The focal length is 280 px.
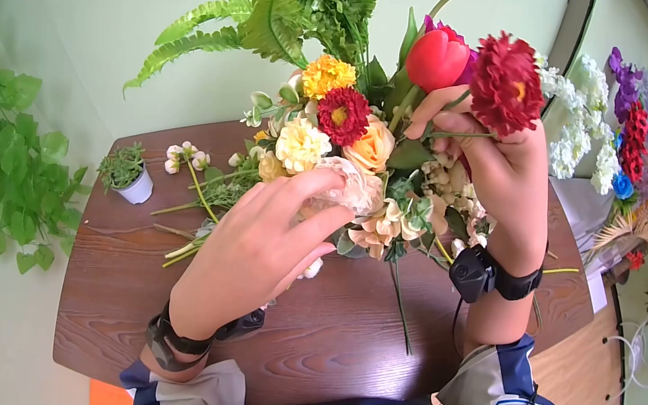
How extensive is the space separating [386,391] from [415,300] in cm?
14.8

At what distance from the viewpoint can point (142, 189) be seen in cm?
46.4

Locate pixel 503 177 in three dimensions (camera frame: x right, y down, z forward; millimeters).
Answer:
(108, -15, 140)

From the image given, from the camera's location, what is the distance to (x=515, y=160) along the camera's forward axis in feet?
0.437

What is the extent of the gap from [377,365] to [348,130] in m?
0.336

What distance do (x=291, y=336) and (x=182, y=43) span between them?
0.381 metres

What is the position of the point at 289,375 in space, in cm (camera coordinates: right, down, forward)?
(-4.3, 24.6, 34.0)

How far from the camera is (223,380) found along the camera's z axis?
0.912ft

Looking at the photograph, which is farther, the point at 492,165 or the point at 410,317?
the point at 410,317

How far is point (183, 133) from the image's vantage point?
0.602 metres

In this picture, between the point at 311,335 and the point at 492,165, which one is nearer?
the point at 492,165

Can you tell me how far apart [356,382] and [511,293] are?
0.258m

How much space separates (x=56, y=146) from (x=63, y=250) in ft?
0.903

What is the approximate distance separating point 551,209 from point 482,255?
51.7 centimetres

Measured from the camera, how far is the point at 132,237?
442 mm

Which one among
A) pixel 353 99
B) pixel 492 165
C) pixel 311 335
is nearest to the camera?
pixel 492 165

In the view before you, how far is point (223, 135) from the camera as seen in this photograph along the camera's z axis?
1.955 feet

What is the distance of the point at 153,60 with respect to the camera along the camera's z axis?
154mm

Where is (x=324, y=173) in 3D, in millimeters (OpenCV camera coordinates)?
(0, -19, 180)

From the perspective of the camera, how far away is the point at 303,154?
19.8cm

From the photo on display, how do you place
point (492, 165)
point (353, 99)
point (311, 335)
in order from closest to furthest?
point (492, 165)
point (353, 99)
point (311, 335)

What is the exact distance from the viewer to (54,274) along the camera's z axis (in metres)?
0.544
